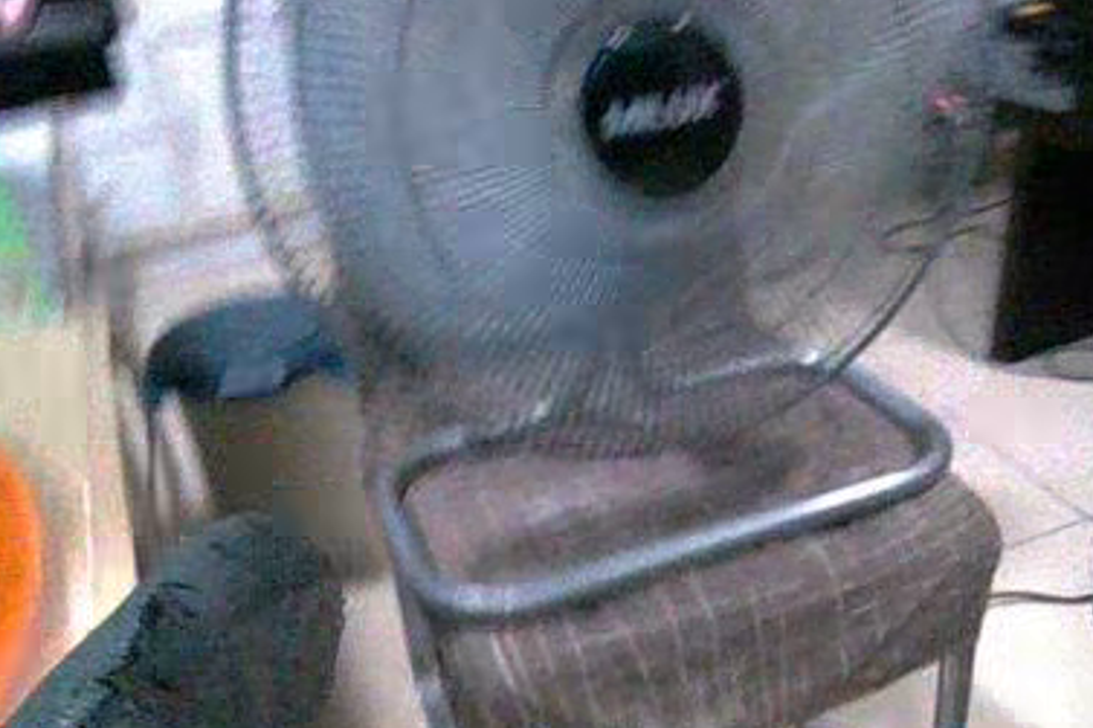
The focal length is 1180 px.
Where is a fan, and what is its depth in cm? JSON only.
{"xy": [607, 85], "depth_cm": 61.5}
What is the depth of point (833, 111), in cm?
66.3
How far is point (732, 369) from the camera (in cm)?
78.2
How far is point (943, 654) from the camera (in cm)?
80.9
